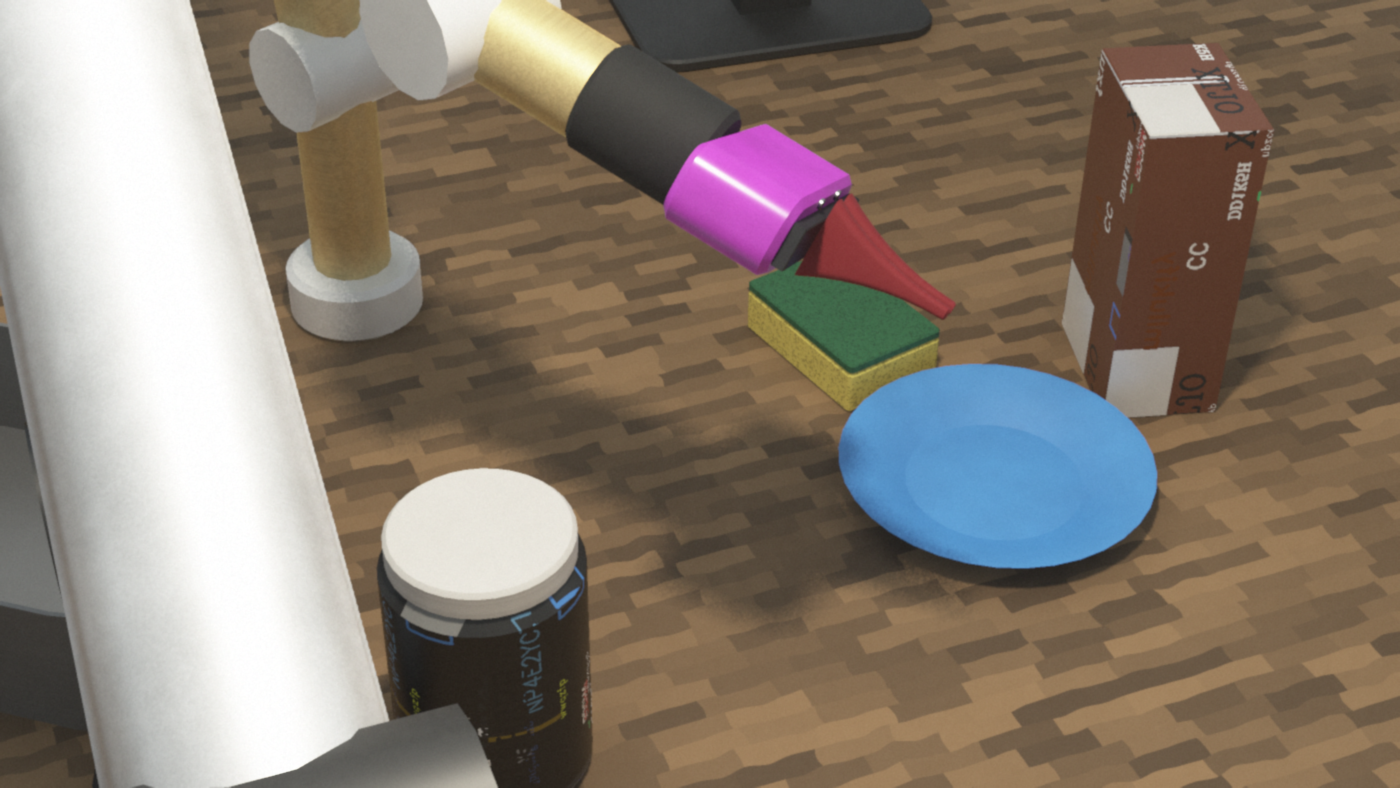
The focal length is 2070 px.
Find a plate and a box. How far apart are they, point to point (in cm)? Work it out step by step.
Plate: pixel (997, 466), depth ≈ 112.2 cm
Box: pixel (1164, 226), depth ≈ 108.3 cm
Difference in the image plane ≈ 15.1 cm
Depth difference = 112.2 - 108.3 = 3.9 cm
Straight-line distance = √(difference in the image plane² + depth difference²) = √(15.1² + 3.9²) = 15.6 cm
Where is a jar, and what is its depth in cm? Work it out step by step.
Pixel: (492, 619)
Edge pixels: (383, 632), (588, 626)
Apparent span = √((588 - 383)² + (632 - 626)²) = 205 px
True span ≈ 8.7 cm
Distance = focal length × true span / apparent span = 2070 × 8.7 / 205 = 87.8 cm
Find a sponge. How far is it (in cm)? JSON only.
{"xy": [841, 333], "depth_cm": 116.7}
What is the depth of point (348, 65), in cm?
111.1
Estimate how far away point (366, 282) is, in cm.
119.9
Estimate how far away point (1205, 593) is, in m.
1.051
